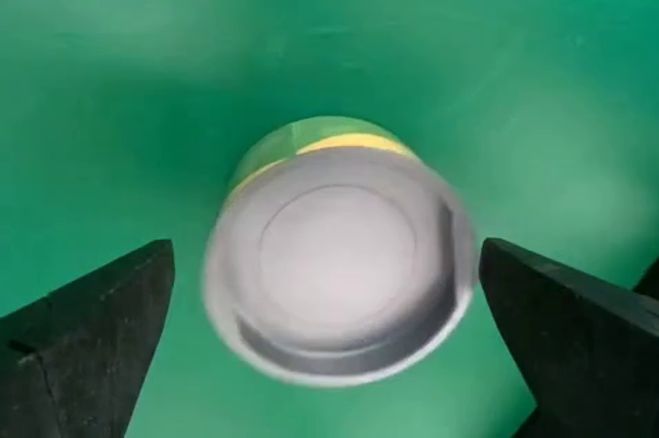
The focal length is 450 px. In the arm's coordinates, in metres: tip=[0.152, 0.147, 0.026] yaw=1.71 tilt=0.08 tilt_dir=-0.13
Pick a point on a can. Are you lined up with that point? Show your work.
Can: pixel (339, 272)
Going straight down, the gripper lands at: (339, 259)
Error right in the image ≈ 0.001 m
Error up in the image ≈ -0.003 m
Image right, in the arm's axes = (cos(yaw), sin(yaw)) = (cos(1.71), sin(1.71)) = (-0.139, 0.990)
Image up, in the arm's axes = (-sin(yaw), cos(yaw)) = (-0.990, -0.139)
Move = error right × image right + error up × image up = 0.001 × (-0.139, 0.990) + (-0.003) × (-0.990, -0.139) = (0.003, 0.001) m
Target = tip + move = (0.152, 0.147) + (0.003, 0.001) = (0.155, 0.148) m
Length of the move = √(0.003² + 0.001²) = 0.003 m
Lined up (within 0.02 m)? 0.003 < 0.02, so yes
